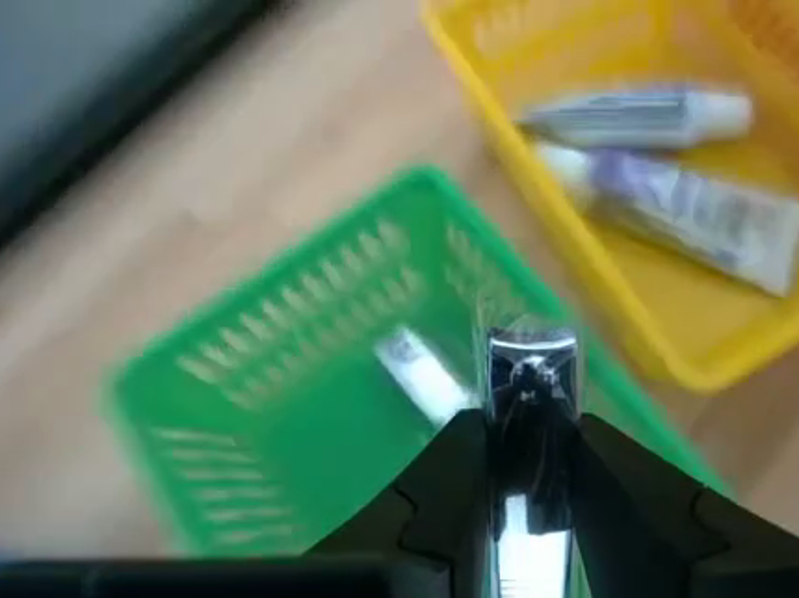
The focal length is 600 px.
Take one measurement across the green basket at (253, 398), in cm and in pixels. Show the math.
True size ≈ 10.9 cm
Opposite edges: (160, 500), (502, 237)
Apparent size = √((502 - 160)² + (500 - 237)²) = 431 px
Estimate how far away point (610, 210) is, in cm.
20.3
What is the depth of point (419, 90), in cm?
24.8
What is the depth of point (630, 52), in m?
0.240
